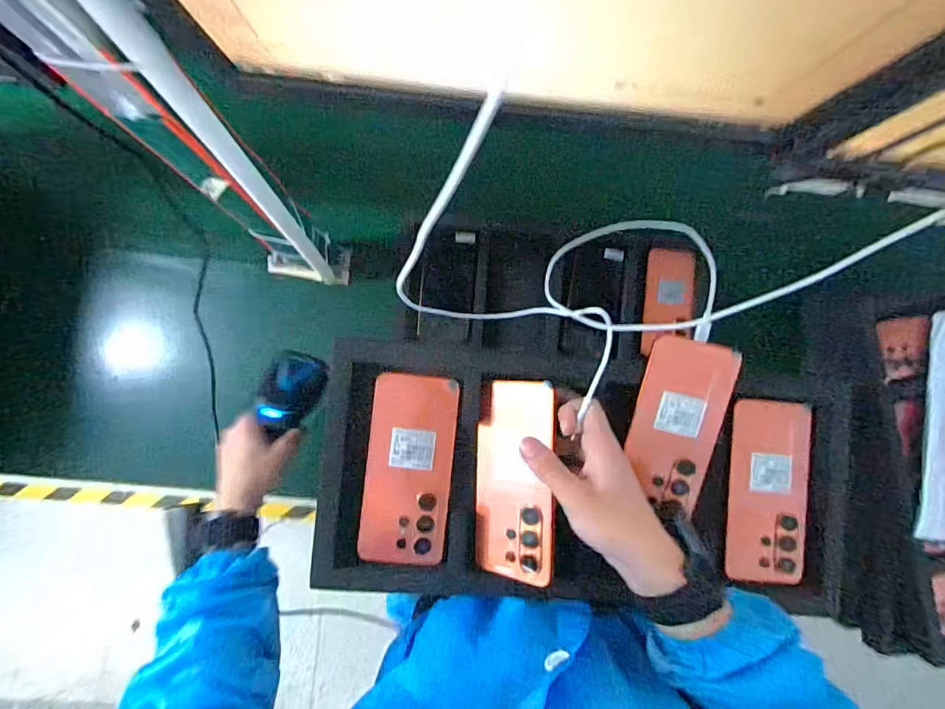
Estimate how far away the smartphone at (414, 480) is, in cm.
43.7
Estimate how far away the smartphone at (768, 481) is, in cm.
45.2
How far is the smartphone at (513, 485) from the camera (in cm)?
41.7
